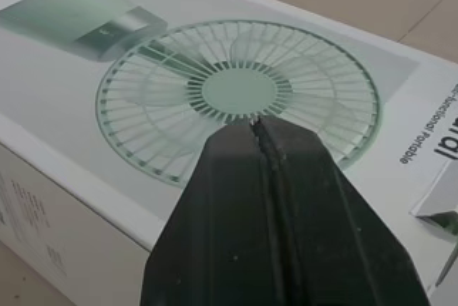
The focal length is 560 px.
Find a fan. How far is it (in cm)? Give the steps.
Position in the image: (202, 77)
Opposite edges: (97, 113), (373, 84)
Span in pixels = sqrt((373 - 97)**2 + (113 - 84)**2) = 278 px
Actual span ~ 10.7 cm
Distance = focal length * actual span / span in pixels = 560 * 10.7 / 278 = 21.6 cm
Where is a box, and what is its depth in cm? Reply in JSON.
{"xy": [60, 103], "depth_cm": 21.0}
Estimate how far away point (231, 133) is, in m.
0.089
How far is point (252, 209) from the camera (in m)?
0.068
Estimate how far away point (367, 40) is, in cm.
25.0
